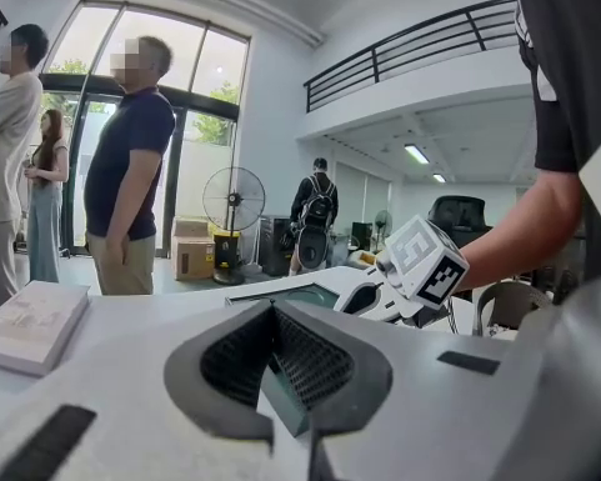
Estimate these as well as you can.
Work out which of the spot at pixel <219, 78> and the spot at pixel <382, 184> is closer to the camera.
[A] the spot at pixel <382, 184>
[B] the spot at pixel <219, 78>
B
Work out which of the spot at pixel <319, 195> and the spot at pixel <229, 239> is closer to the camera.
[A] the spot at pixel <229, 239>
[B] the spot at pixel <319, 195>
B
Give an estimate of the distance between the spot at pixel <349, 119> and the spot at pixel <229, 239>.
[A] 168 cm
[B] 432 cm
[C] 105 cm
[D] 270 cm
D
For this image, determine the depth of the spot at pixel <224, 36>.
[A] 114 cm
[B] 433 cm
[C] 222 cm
C
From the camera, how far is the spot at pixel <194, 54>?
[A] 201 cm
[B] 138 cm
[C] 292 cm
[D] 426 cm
A
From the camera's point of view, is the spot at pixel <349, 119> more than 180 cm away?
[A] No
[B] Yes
B
